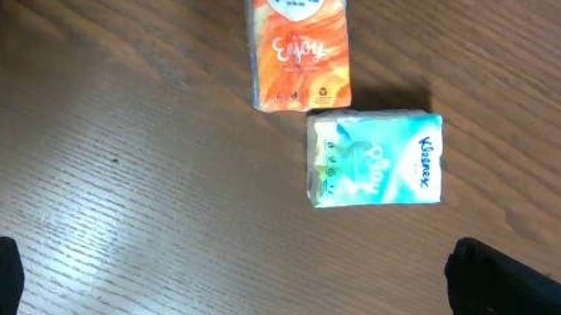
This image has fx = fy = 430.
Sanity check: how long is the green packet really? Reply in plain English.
Roughly 2.9 inches.
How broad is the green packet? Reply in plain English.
Probably around 2.0 inches.
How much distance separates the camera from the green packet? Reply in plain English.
Somewhere near 9.3 inches.
